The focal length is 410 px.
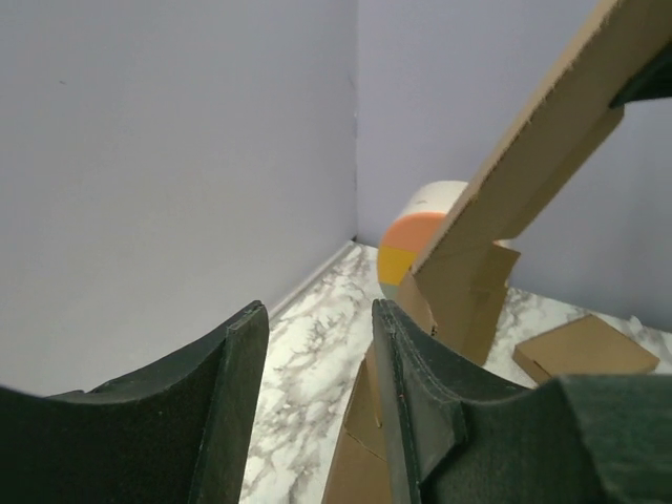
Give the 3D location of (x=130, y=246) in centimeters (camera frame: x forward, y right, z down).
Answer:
(56.0, -28.6, -1.6)

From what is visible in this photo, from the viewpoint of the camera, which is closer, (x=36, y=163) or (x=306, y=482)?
(x=36, y=163)

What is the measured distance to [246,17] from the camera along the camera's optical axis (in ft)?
2.038

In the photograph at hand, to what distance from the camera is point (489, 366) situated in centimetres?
73.1

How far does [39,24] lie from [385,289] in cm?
62.1

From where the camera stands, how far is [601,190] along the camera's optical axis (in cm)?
77.8

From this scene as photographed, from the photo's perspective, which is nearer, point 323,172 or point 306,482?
point 306,482

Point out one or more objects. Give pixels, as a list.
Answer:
- sheet [530, 142]

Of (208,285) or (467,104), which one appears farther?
(467,104)

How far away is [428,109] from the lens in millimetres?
880

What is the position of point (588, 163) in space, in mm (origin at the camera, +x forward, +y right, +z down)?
(768, 468, -178)

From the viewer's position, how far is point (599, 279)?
855 mm

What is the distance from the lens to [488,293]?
47.1 centimetres

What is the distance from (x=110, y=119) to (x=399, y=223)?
452 mm

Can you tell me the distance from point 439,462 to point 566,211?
894 millimetres

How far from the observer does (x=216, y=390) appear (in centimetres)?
8.9

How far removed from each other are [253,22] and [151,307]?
0.466 meters

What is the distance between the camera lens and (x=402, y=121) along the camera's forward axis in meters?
0.921
